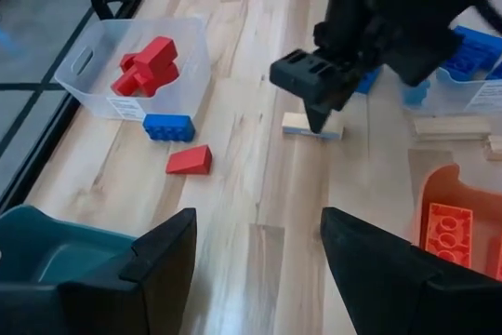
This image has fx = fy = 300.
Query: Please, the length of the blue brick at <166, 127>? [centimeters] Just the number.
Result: 6.9
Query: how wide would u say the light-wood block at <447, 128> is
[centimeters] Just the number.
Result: 2.9
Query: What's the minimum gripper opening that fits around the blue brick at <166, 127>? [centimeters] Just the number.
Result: 3.5
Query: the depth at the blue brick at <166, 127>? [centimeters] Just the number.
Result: 40.1
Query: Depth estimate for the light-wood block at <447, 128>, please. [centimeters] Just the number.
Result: 34.1
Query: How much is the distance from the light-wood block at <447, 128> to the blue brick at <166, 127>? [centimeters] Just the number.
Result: 33.9
